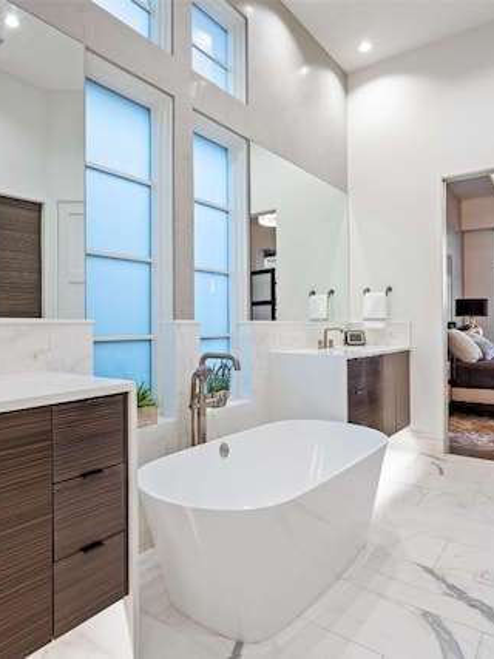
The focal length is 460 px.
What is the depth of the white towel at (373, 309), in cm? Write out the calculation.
Endpoints: (375, 290), (375, 328)
Actual size ≈ 33.8 cm
Apparent size = 328 − 290 = 38 px
Depth = focal length × actual size ÷ apparent size = 460 × 33.8 ÷ 38 = 409.2 cm
